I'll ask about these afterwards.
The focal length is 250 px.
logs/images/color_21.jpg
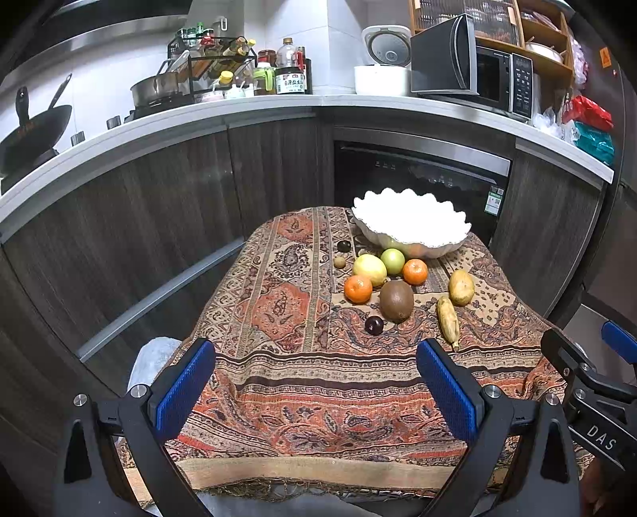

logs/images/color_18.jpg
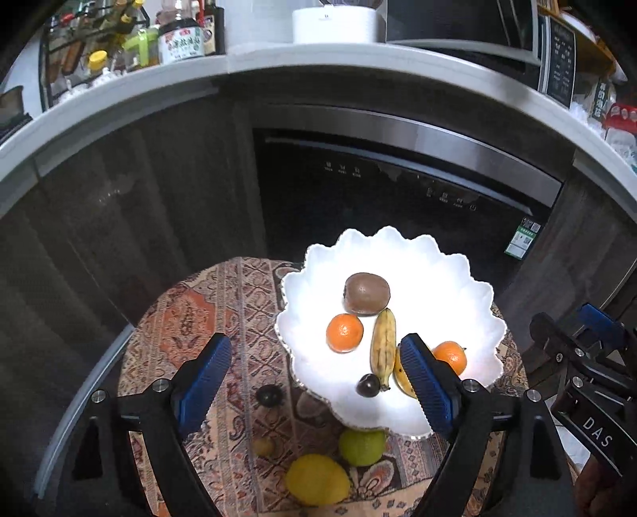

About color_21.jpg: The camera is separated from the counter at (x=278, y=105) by 56.8 cm.
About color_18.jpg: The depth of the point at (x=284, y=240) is 63.1 cm.
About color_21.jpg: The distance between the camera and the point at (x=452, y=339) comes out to 30.9 cm.
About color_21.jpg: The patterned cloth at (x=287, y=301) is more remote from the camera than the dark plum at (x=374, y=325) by 6.1 cm.
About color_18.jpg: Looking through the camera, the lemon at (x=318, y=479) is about 15.7 cm away.
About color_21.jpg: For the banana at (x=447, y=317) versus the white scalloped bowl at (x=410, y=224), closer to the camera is the banana.
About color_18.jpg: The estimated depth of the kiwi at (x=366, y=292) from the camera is 29.8 cm.
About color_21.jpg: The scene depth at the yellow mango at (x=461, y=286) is 37.2 cm.
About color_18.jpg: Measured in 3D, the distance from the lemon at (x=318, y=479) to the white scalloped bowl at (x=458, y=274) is 31.6 cm.
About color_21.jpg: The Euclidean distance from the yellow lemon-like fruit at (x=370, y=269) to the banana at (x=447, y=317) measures 15.4 cm.
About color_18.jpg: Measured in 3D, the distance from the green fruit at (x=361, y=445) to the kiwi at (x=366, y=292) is 18.0 cm.
